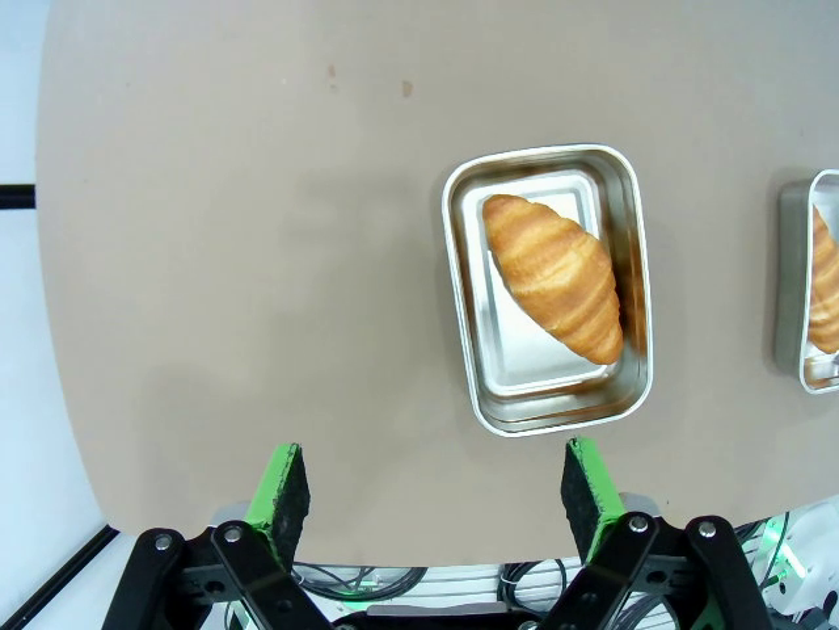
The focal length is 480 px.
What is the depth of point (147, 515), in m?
0.42
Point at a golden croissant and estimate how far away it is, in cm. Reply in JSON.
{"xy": [555, 268], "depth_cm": 29.2}
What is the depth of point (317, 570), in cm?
57.8
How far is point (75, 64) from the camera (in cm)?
31.9
